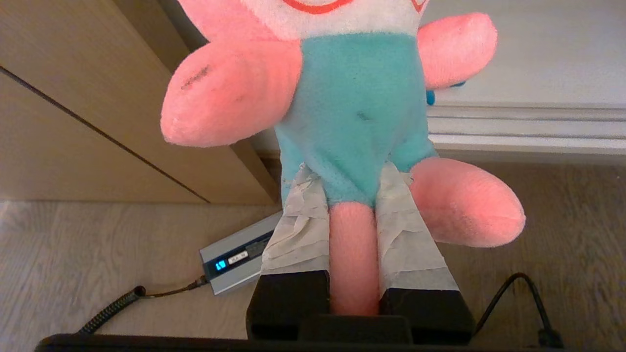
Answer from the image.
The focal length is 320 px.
**how far away is point (106, 91) from the camera in this shot**
approximately 13.1 in

**For this image, determine the depth of point (23, 191).**
approximately 28.0 in

**checking depth order, point (22, 64) or point (572, 294) nearer the camera?**
point (22, 64)

**Estimate the distance from the camera to point (192, 310).**
approximately 27.6 in

**how far away is point (480, 158) from the camera in this shot**
approximately 29.5 in

